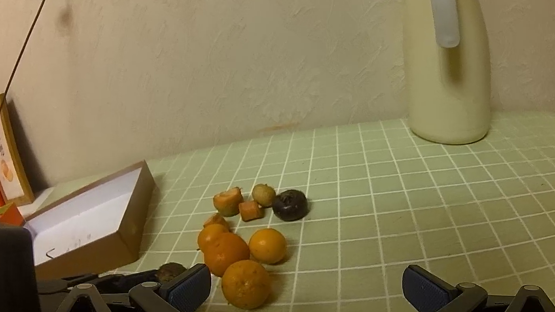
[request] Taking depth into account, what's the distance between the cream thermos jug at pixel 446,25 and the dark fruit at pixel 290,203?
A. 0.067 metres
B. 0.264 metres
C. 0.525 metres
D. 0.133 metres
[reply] B.
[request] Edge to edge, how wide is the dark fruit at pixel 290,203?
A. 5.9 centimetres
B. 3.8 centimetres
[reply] B.
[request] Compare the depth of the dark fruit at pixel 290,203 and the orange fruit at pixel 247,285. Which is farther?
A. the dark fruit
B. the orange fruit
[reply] A.
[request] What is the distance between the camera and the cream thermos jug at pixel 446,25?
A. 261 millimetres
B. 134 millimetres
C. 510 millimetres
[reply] A.
